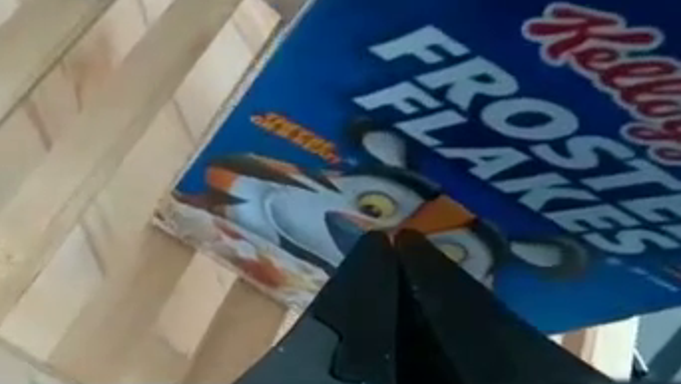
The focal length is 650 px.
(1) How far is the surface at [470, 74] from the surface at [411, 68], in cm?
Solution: 0.8 cm.
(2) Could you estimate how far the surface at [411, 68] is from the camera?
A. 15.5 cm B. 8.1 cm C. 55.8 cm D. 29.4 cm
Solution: B
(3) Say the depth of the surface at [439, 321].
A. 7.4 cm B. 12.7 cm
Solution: A
